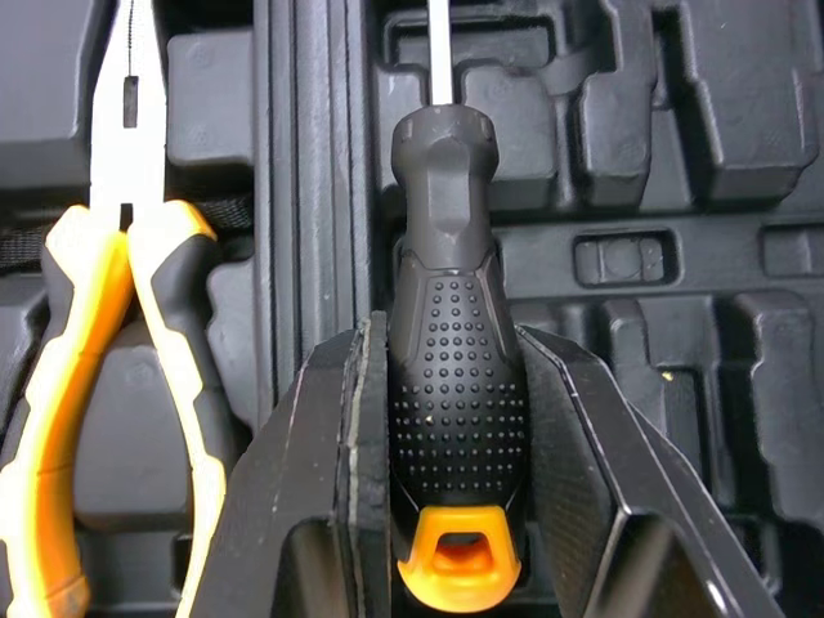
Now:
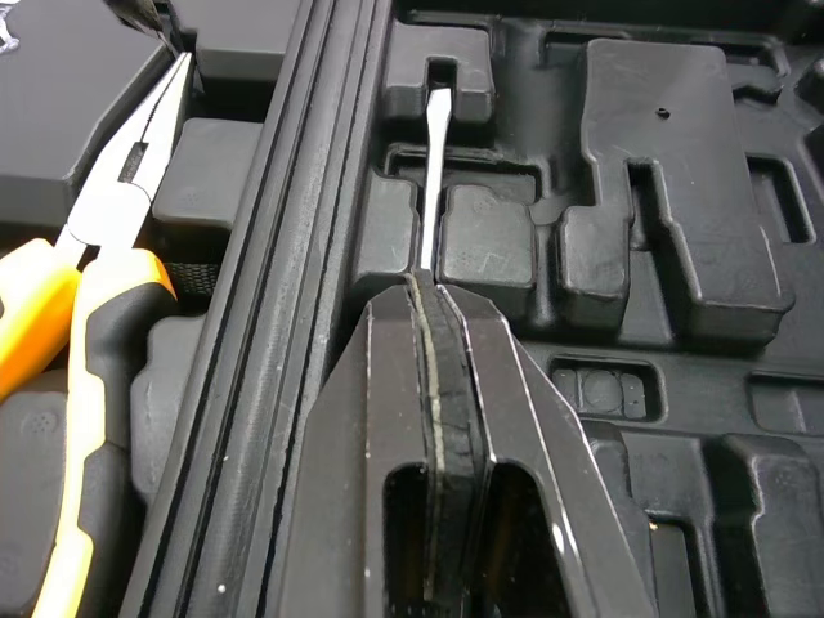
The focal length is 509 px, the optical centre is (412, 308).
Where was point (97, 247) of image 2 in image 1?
[129, 205]
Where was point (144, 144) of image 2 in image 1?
[134, 78]
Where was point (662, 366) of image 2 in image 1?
[680, 229]
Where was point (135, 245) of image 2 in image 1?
[165, 197]
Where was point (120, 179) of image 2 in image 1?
[125, 124]
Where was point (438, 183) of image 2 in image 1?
[446, 63]
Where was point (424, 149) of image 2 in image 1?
[424, 16]
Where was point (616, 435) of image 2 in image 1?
[637, 310]
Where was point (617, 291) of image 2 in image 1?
[638, 168]
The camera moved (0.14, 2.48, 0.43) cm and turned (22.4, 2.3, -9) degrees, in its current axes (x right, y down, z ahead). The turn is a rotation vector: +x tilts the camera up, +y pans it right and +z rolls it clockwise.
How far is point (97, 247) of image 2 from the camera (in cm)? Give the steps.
In image 1: (129, 205)
Lens distortion: small
Corrected for the turn = (129, 205) rotated by (-22.4, -2.3, 9) degrees = (111, 360)
Parallax in y = 360 − 247 = 113 px
Pixels from centre = 360 − 308 = 52 px
Depth = (focal length × move down − pixels from centre × move ahead) / parallax = (509 × 2.48 − 52 × 0.43) / 113 = (1262.32 − 22.36) / 113 = 1239.96 / 113 = 11.0 cm
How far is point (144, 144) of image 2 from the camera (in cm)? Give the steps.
In image 1: (134, 78)
Lens distortion: small
Corrected for the turn = (134, 78) rotated by (-22.4, -2.3, 9) degrees = (159, 250)
Parallax in y = 250 − 144 = 106 px
Pixels from centre = 250 − 308 = -58 px
Depth = (focal length × move down − pixels from centre × move ahead) / parallax = (509 × 2.48 − (-58) × 0.43) / 106 = (1262.32 − (-24.94)) / 106 = 1287.26 / 106 = 12.1 cm
